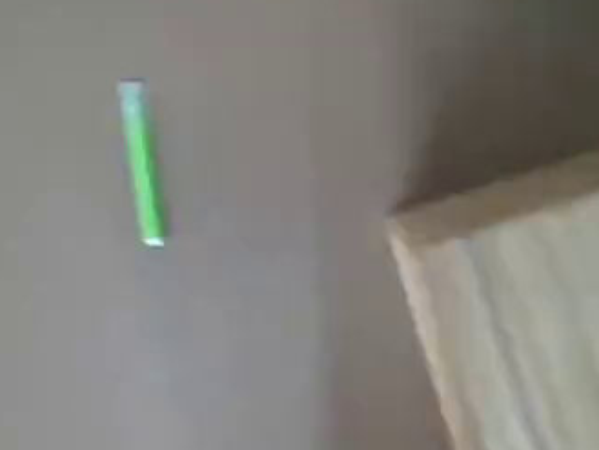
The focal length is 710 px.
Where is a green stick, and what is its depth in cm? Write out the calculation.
Pixel: (133, 93)
Edges: (130, 81), (155, 247)
Span in pixels = √((155 − 130)² + (247 − 81)²) = 168 px
Physical span ≈ 13.5 cm
Distance = focal length × physical span ÷ span in pixels = 710 × 13.5 ÷ 168 = 57.1 cm
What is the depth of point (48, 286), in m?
0.600
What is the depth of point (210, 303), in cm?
60.1
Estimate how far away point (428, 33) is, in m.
0.557
